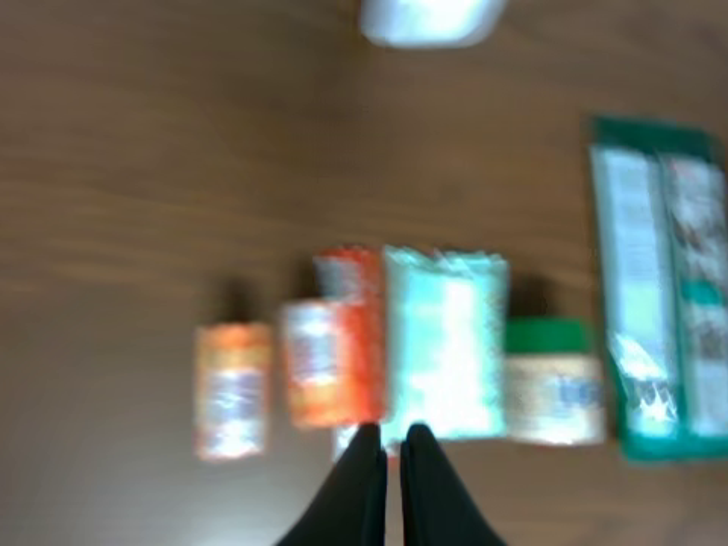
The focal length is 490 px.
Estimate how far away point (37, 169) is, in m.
0.311
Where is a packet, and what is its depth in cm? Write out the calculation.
Position in the image: (660, 184)
Edges: (654, 121), (682, 459)
Span in the image = sqrt((682 - 654)**2 + (459 - 121)**2) = 339 px
Actual span ~ 30.0 cm
Depth = focal length * actual span / span in the image = 490 * 30.0 / 339 = 43.4 cm
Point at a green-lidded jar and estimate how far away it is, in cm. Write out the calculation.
Position in the image: (552, 369)
Edges: (551, 318), (556, 445)
Span in the image = sqrt((556 - 551)**2 + (445 - 318)**2) = 127 px
Actual span ~ 8.4 cm
Depth = focal length * actual span / span in the image = 490 * 8.4 / 127 = 32.4 cm
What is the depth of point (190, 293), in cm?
32.7
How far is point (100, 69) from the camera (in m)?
0.330
